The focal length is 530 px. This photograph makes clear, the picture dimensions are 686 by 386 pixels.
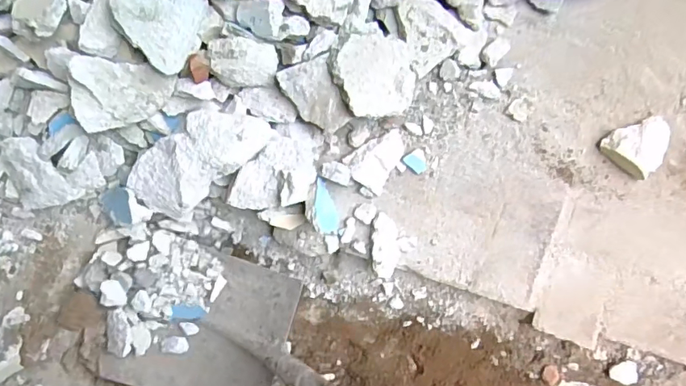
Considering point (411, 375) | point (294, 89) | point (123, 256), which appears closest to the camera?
point (294, 89)

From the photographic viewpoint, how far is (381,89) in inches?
29.09

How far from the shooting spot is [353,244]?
822mm

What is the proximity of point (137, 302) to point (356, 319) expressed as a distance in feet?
1.161

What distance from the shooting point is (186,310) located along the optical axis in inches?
32.36

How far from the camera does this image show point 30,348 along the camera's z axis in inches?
31.65

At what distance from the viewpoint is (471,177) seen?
83.4 cm

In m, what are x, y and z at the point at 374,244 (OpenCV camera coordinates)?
(0.049, 0.079, 0.813)

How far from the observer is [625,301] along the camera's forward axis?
839mm

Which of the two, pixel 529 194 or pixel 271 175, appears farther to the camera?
pixel 529 194

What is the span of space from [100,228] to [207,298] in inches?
7.78

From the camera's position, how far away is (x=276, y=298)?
2.620ft

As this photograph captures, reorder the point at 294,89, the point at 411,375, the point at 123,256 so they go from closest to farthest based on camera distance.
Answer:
the point at 294,89, the point at 123,256, the point at 411,375

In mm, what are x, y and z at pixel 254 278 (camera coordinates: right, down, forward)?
(-138, 133, 819)

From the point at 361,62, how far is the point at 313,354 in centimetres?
49.3

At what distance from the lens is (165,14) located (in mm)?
677

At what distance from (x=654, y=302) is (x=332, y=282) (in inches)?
20.44

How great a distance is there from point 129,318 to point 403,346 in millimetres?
445

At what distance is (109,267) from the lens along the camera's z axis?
31.61 inches

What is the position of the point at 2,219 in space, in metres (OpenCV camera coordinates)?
(-0.531, 0.041, 0.819)

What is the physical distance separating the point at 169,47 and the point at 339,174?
11.45 inches

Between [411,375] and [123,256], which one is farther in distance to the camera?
[411,375]
